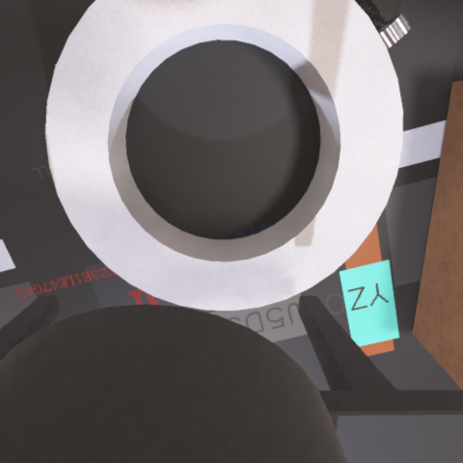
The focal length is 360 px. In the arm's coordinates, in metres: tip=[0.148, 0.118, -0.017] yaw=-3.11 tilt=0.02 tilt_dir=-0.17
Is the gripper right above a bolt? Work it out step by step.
Bolt: pixel (381, 25)
Spot straight below the gripper: (182, 287)
Error right in the picture ≈ 0.066 m
Error up in the picture ≈ 0.089 m
Picture right, in the arm's axes = (cos(yaw), sin(yaw)) = (cos(-3.11), sin(-3.11)) = (-1.000, -0.032)
Picture up, in the arm's axes = (-sin(yaw), cos(yaw)) = (0.032, -1.000)
Move = error right × picture right + error up × picture up = 0.066 × (-1.000, -0.032) + 0.089 × (0.032, -1.000) = (-0.063, -0.091) m
Target = tip + move = (0.148, 0.118) + (-0.063, -0.091) = (0.085, 0.027) m
Distance to move = √((-0.063)² + (-0.091)²) = 0.111 m
Lined up (within 0.02 m)? 0.111 ≥ 0.02, so no
